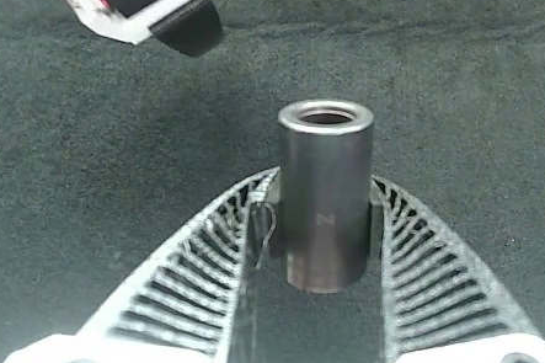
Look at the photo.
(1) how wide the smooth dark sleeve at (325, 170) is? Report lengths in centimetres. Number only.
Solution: 1.9
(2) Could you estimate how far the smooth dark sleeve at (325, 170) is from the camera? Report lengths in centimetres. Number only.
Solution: 11.4
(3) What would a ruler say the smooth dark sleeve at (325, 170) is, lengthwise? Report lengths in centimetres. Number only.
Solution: 4.2
